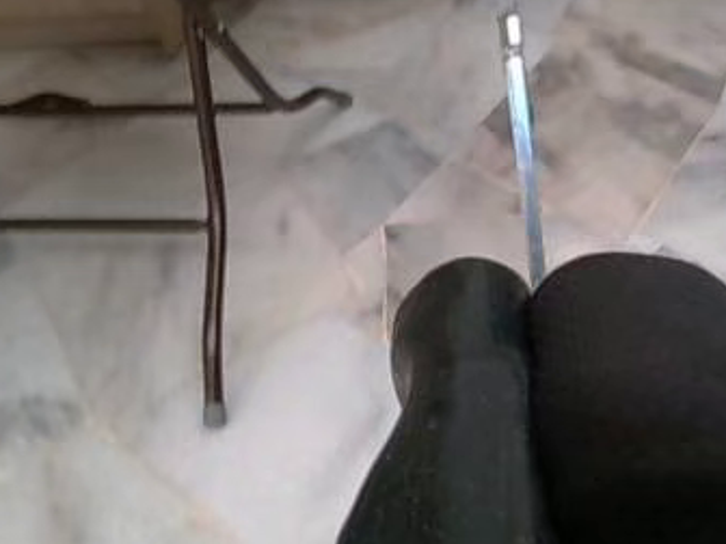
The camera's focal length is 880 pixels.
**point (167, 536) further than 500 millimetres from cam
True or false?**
True

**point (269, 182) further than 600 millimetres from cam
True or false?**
True

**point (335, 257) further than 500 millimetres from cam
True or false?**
True

